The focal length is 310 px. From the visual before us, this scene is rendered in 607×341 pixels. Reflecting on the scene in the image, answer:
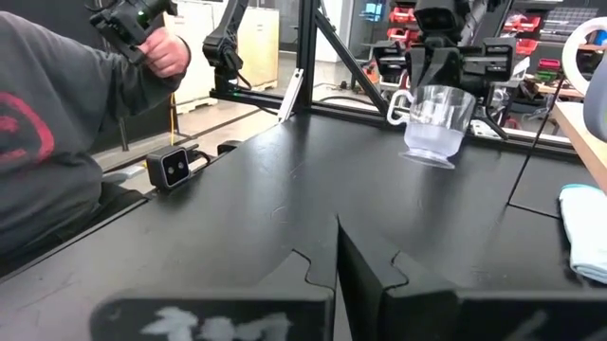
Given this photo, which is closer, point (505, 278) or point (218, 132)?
point (505, 278)

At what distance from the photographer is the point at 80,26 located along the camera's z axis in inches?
77.67

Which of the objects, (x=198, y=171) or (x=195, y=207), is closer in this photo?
(x=195, y=207)

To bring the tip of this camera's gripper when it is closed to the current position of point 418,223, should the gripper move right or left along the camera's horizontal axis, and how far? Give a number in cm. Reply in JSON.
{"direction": "right", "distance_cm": 12.6}

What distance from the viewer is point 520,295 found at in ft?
0.113

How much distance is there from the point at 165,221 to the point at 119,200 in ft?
1.655

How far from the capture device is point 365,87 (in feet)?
2.180

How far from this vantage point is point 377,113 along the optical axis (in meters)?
0.699

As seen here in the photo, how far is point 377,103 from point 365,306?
641mm

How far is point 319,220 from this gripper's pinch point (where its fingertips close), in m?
0.263

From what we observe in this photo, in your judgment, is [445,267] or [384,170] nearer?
[445,267]

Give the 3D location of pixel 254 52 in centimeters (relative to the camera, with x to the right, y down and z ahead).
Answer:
(-57.6, -133.5, 344.0)

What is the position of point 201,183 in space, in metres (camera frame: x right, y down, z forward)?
(-0.143, 0.015, 0.422)

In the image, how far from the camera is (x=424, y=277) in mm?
61

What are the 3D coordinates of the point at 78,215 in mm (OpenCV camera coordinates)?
(-477, 91, 640)

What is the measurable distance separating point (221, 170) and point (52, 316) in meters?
0.261

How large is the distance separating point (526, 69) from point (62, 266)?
7.824 feet

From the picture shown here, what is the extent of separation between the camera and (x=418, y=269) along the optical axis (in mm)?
64

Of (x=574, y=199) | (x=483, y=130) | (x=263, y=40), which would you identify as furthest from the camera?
(x=263, y=40)

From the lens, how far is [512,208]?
1.365ft

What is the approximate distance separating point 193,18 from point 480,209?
297.2 cm

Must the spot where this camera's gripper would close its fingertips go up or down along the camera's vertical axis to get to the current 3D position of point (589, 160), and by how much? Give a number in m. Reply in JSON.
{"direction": "up", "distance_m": 0.027}

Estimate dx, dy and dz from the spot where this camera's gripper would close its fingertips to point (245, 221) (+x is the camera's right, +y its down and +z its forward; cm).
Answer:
(-8.1, 3.8, 24.8)

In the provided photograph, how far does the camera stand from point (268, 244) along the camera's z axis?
325 millimetres

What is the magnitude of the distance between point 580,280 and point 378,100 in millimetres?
461

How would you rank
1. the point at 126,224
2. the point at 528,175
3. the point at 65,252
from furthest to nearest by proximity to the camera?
the point at 528,175 → the point at 126,224 → the point at 65,252

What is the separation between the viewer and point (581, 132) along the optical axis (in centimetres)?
25.4
